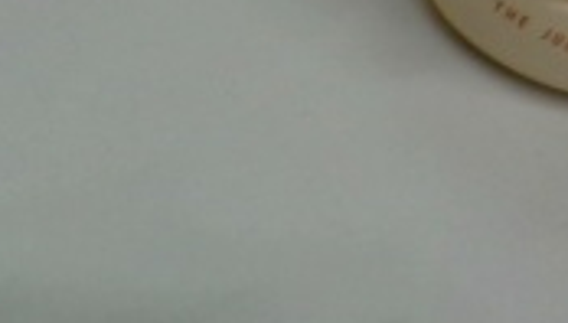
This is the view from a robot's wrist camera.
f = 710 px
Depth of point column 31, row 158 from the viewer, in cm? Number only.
17.2
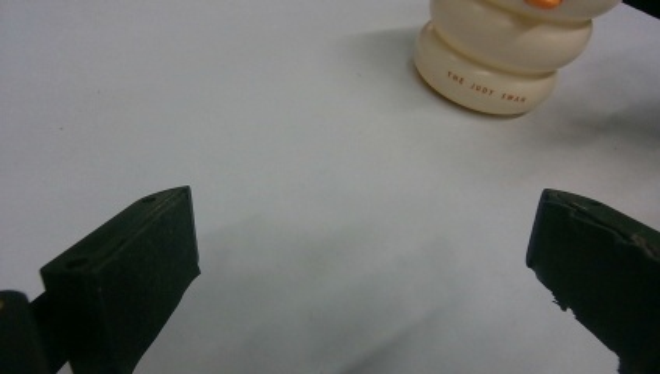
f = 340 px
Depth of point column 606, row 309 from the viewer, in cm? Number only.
6.3
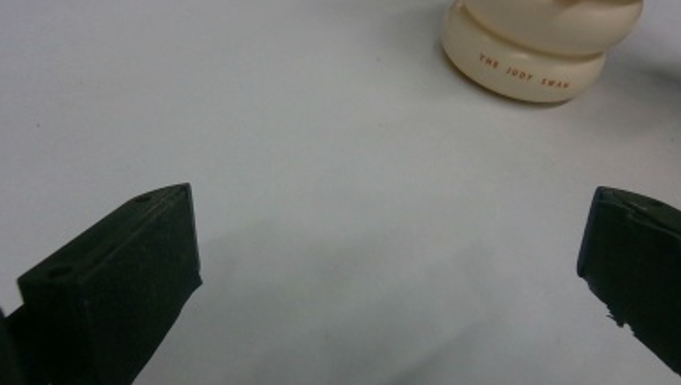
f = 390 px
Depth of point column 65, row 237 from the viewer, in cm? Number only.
14.5
